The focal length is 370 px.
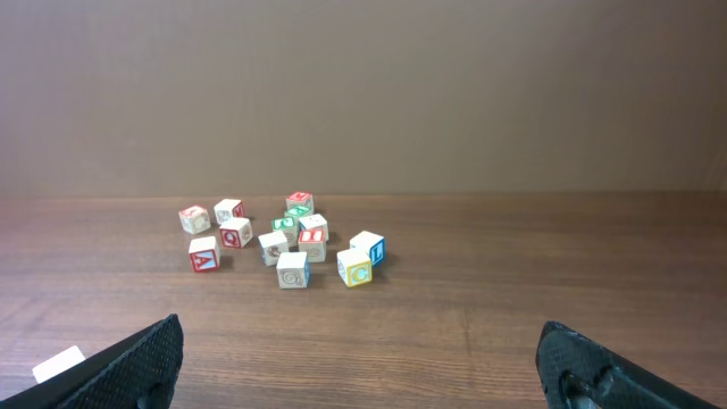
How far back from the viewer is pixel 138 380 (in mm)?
76

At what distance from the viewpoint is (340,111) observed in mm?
584

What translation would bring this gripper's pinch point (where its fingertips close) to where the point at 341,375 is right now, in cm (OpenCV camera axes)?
(-1.5, 10.8, 21.0)

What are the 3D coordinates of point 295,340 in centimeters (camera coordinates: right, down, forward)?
(-6.0, 12.7, 34.2)

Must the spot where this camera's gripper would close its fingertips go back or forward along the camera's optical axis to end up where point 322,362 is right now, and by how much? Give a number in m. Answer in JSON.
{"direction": "forward", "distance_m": 0.222}

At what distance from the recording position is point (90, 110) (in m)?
0.61

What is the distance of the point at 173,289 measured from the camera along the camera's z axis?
16.51 inches

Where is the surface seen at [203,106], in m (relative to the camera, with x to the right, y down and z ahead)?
(-0.254, -0.158, 0.597)

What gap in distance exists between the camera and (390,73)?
0.55 m

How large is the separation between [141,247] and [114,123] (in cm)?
25.4

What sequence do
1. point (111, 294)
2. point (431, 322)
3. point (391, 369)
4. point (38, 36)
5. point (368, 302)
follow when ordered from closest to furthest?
point (391, 369) → point (431, 322) → point (368, 302) → point (111, 294) → point (38, 36)

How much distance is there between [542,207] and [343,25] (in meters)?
0.40

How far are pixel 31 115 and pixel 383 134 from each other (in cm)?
60.4

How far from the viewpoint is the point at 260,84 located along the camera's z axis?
0.57m

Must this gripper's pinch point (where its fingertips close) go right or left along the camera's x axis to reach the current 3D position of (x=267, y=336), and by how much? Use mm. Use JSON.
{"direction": "left", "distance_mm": 87}

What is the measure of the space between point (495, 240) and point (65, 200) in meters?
0.75

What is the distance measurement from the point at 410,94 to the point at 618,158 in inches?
13.69

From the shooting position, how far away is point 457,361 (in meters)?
0.31

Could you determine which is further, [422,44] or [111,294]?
[422,44]

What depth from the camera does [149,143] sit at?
63.3 cm

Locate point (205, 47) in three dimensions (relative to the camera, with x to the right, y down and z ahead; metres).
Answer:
(-0.236, -0.238, 0.557)

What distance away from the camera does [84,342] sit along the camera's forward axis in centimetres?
35.1

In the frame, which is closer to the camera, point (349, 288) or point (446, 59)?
point (349, 288)

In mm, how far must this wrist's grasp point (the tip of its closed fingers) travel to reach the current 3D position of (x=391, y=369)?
238

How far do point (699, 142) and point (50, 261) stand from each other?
95.3cm

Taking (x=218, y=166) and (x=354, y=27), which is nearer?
(x=354, y=27)

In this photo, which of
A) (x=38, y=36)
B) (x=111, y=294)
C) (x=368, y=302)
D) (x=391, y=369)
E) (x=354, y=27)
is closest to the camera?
(x=391, y=369)
